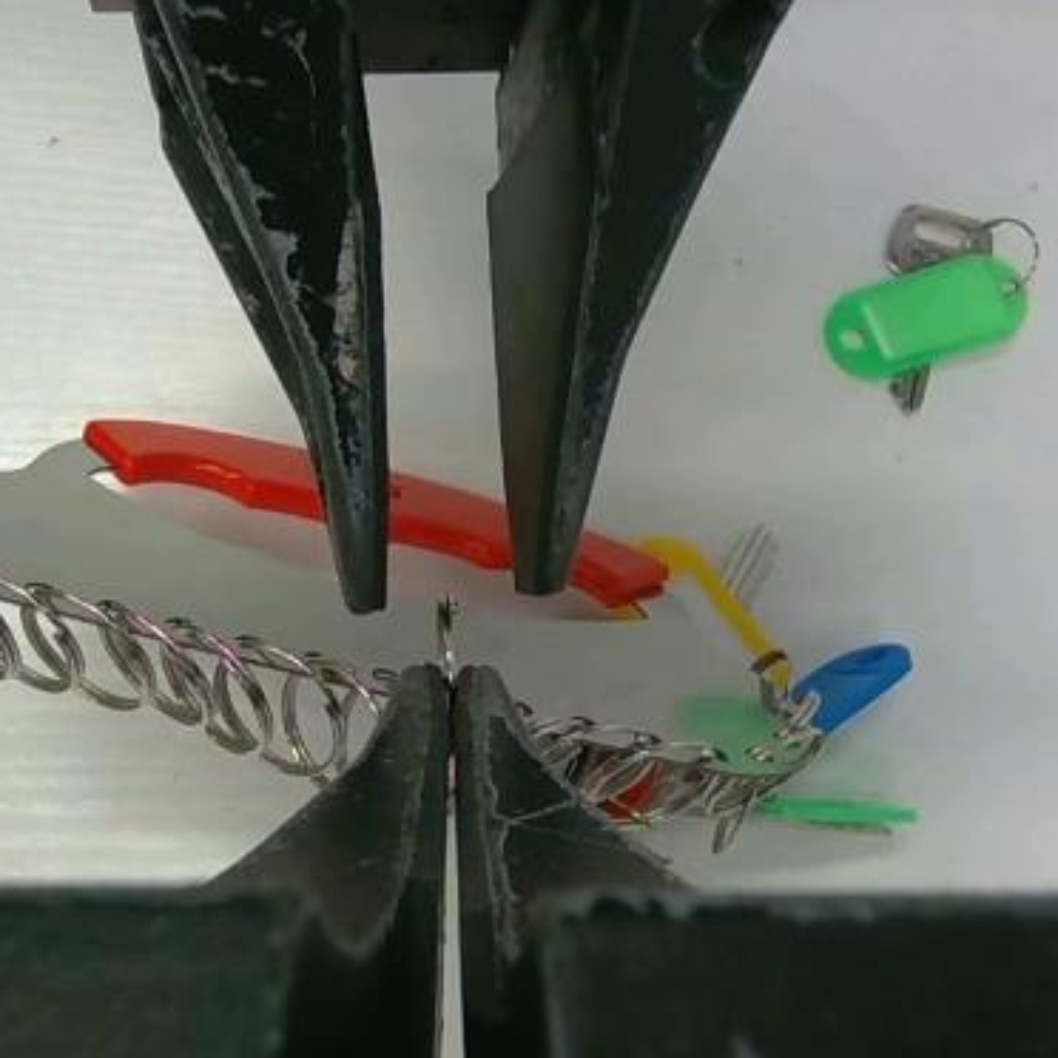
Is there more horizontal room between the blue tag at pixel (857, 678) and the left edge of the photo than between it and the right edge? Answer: yes
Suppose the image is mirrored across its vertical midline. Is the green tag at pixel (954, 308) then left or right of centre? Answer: left
